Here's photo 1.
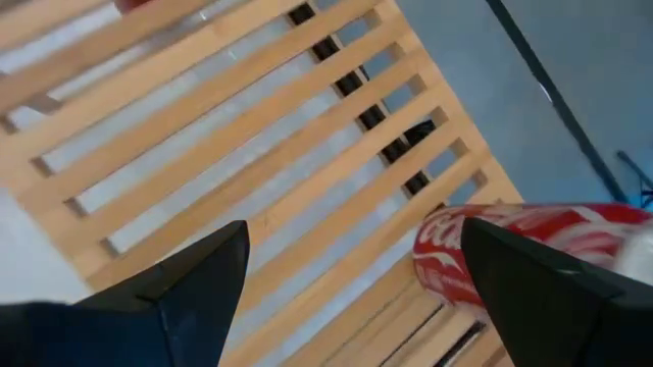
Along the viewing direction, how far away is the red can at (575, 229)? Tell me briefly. I'd say 5.3 inches.
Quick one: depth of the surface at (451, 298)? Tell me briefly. It's roughly 7.7 inches from the lens.
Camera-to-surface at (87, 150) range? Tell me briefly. It's roughly 12.9 inches from the lens.
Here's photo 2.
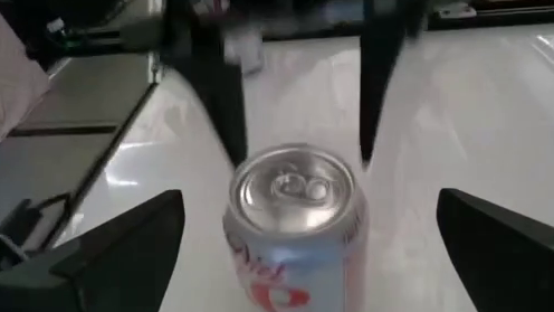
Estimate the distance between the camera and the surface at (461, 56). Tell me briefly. About 18.0 inches.
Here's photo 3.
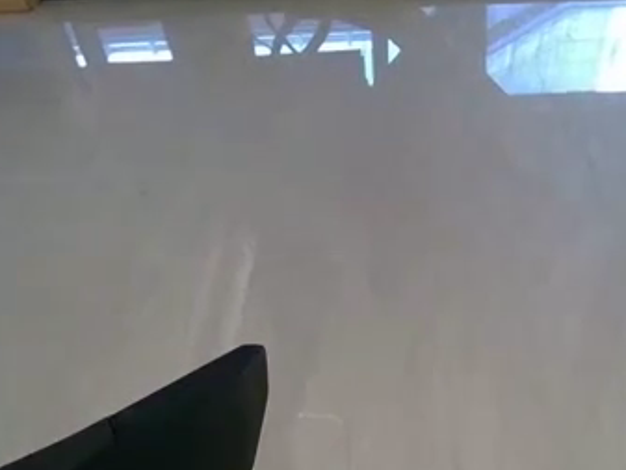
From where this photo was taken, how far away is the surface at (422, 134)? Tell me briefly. The depth is 10.8 inches.
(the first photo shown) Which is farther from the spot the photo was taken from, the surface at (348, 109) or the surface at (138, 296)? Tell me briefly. The surface at (348, 109), it's more distant.
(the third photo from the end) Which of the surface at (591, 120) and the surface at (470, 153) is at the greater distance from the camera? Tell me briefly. The more distant is the surface at (591, 120).
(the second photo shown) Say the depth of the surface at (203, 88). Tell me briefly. About 7.7 inches from the camera.
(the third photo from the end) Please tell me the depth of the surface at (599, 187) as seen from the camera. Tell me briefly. I'd say 63.0 inches.
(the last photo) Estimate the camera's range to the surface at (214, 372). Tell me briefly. Somewhere near 3.7 inches.
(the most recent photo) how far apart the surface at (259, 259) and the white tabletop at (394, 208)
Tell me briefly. Somewhere around 2.2 inches.
